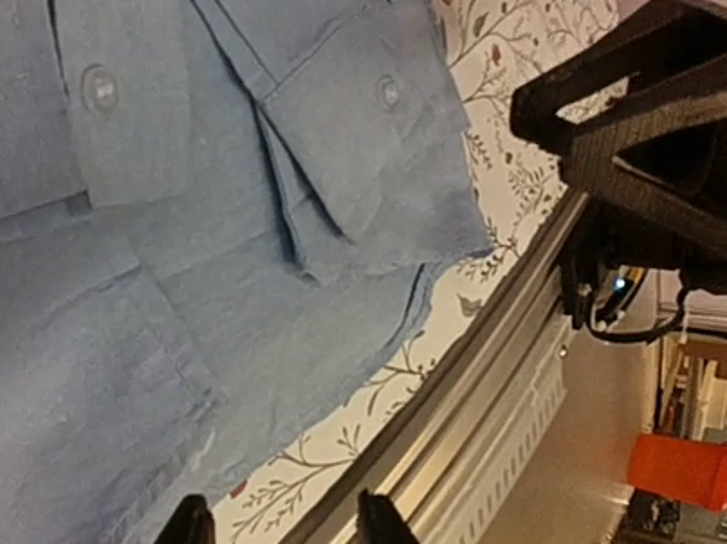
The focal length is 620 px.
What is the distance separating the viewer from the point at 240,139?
6.78 inches

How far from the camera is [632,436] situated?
28.58 inches

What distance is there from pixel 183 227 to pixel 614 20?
0.489 m

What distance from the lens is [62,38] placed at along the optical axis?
11.3 centimetres

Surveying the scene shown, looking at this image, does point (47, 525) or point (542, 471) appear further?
point (542, 471)

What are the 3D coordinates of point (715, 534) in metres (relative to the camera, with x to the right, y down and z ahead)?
(2.152, 1.612, 3.126)

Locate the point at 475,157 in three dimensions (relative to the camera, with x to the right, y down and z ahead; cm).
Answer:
(5.6, -5.6, 30.0)

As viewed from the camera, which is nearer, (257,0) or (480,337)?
(257,0)

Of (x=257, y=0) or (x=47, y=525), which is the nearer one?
(x=47, y=525)

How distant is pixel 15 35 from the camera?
0.350ft

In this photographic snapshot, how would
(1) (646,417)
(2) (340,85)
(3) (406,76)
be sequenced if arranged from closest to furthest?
1. (2) (340,85)
2. (3) (406,76)
3. (1) (646,417)

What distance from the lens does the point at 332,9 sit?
0.188 metres

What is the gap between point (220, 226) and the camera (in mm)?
172

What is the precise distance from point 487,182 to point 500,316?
0.253 feet

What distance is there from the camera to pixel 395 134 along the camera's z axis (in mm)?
212

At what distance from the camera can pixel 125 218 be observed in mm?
146

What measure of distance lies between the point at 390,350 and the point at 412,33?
0.400ft

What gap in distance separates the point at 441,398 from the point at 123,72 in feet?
0.728

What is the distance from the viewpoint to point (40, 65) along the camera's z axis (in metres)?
0.111

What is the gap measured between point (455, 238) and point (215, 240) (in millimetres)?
123

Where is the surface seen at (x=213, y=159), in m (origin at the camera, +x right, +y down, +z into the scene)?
(-0.042, -0.031, 0.166)

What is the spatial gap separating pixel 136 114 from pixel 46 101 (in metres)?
0.026

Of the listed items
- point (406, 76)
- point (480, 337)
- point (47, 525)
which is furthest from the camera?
point (480, 337)
